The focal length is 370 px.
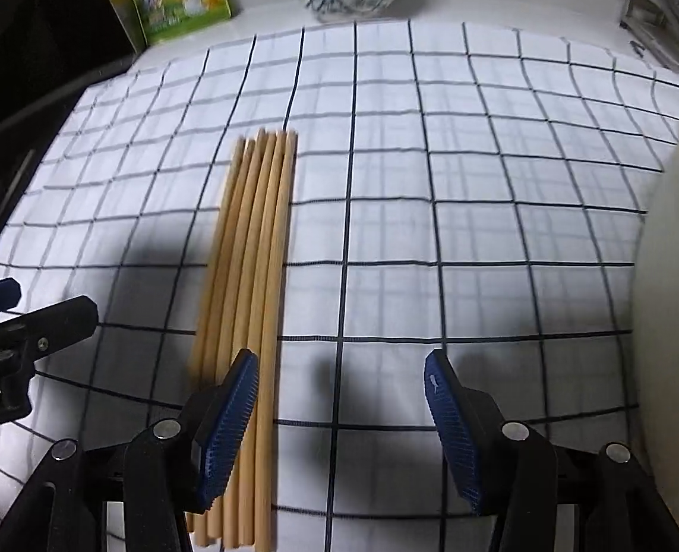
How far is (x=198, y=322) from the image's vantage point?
0.565 ft

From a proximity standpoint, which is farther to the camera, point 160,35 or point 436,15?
point 160,35

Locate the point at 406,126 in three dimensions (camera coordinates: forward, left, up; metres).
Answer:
(0.222, -0.043, 0.097)

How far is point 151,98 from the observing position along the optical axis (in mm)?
284

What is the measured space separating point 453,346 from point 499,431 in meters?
0.081

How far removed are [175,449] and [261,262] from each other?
122 mm

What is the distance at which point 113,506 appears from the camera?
0.133m

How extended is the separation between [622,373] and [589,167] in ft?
0.439

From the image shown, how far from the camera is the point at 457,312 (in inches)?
6.38

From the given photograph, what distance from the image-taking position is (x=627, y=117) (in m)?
0.211

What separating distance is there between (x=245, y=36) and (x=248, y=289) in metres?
0.317

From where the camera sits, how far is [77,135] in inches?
11.07

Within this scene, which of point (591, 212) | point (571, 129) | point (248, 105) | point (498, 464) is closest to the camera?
point (498, 464)

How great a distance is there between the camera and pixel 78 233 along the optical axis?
0.221 meters

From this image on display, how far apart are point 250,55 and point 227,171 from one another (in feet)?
0.464

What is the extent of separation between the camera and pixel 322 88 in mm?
252

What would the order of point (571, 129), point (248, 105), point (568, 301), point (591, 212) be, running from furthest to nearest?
point (248, 105)
point (571, 129)
point (591, 212)
point (568, 301)

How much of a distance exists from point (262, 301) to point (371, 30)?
0.815 feet

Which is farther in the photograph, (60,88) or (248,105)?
(60,88)

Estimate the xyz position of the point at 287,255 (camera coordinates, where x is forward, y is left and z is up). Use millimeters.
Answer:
(187, 27, 11)

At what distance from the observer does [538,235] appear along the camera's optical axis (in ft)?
0.572

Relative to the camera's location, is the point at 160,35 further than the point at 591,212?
Yes

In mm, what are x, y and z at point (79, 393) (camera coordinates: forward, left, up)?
(164, 149, -68)
